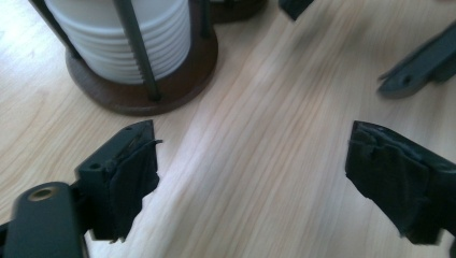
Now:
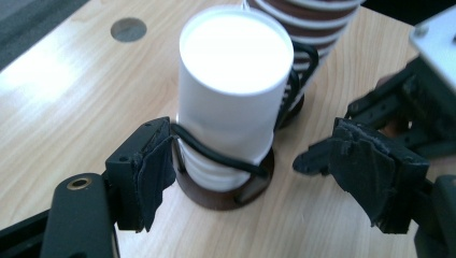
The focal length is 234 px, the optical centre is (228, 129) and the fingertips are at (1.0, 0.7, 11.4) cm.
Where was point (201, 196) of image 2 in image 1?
[99, 90]
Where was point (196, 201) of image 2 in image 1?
[94, 98]
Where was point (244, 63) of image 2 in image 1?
out of view
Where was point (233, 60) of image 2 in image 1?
out of view
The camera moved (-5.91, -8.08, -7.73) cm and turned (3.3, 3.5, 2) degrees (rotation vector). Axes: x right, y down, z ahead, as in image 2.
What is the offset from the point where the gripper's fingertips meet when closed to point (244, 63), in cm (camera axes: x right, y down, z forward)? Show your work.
Same point in image 1: out of view, so can't triangulate
Estimated depth ≈ 12.5 cm
Right of the camera = (x − centre x) × depth ÷ focal length = (244 − 228) × 12.5 ÷ 234 = 0.9 cm
Down from the camera = (y − centre y) × depth ÷ focal length = (63 − 129) × 12.5 ÷ 234 = -3.5 cm
From the fingertips = (right, down, depth) − fingertips = (0.9, -3.5, 12.5) − (1.0, 0.7, 11.4) = (-0.1, -4.2, 1.1) cm
Between the fingers? no
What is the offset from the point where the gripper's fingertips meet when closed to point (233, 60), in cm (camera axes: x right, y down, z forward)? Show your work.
Same point in image 1: out of view, so can't triangulate
Estimated depth ≈ 12.5 cm
Right of the camera = (x − centre x) × depth ÷ focal length = (233 − 228) × 12.5 ÷ 234 = 0.3 cm
Down from the camera = (y − centre y) × depth ÷ focal length = (60 − 129) × 12.5 ÷ 234 = -3.7 cm
From the fingertips = (right, down, depth) − fingertips = (0.3, -3.7, 12.5) − (1.0, 0.7, 11.4) = (-0.7, -4.4, 1.1) cm
Between the fingers? no
